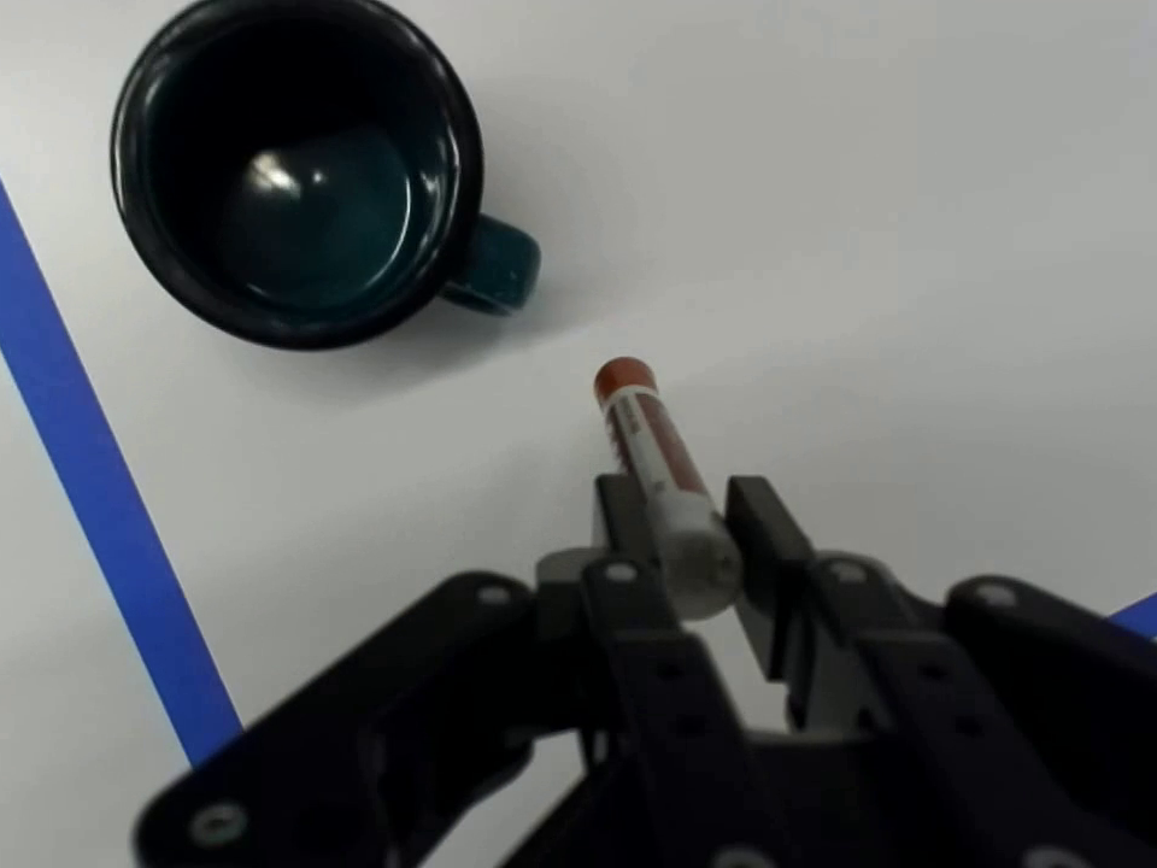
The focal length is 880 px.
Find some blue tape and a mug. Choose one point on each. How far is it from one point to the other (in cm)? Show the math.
Blue tape: at (118, 508), depth ≈ 33.9 cm
Mug: at (295, 130), depth ≈ 31.5 cm
Difference across the image ≈ 15.5 cm
Depth difference = 33.9 − 31.5 = 2.4 cm
Total distance = √(difference across the image² + depth difference²) = √(15.5² + 2.4²) = 15.7 cm
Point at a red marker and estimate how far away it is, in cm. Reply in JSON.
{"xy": [697, 550], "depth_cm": 15.8}
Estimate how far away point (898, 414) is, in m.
0.408
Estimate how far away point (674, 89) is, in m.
0.368
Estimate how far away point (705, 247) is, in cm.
37.8
